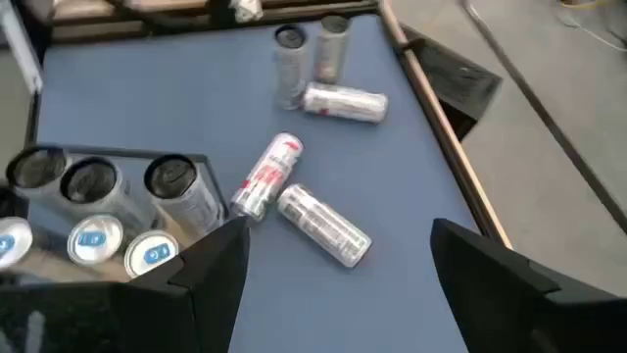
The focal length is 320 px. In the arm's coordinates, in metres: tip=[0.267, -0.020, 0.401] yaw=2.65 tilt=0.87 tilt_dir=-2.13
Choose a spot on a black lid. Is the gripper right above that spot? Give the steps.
Black lid: pixel (170, 171)
Spot straight below the gripper: (303, 323)
Error right in the image ≈ -0.150 m
Error up in the image ≈ 0.127 m
Image right, in the arm's axes = (cos(yaw), sin(yaw)) = (cos(2.65), sin(2.65)) = (-0.882, 0.472)
Image up, in the arm's axes = (-sin(yaw), cos(yaw)) = (-0.472, -0.882)
Move = error right × image right + error up × image up = -0.150 × (-0.882, 0.472) + 0.127 × (-0.472, -0.882) = (0.072, -0.183) m
Goal = tip + move = (0.267, -0.020) + (0.072, -0.183) = (0.339, -0.203) m
Length of the move = √(0.072² + (-0.183)²) = 0.197 m
Lined up (within 0.02 m)? 0.197 ≥ 0.02, so no
